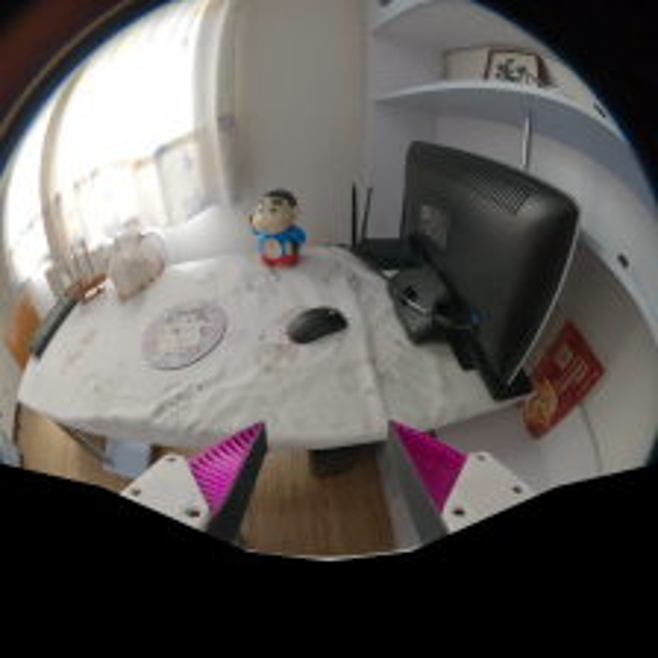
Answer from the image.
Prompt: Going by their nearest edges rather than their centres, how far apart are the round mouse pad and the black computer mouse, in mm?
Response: 149

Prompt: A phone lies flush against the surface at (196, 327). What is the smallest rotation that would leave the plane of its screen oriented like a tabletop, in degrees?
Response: 2

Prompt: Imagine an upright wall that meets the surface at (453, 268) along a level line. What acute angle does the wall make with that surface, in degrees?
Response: 18

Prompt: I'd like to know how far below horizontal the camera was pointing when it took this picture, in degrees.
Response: 44

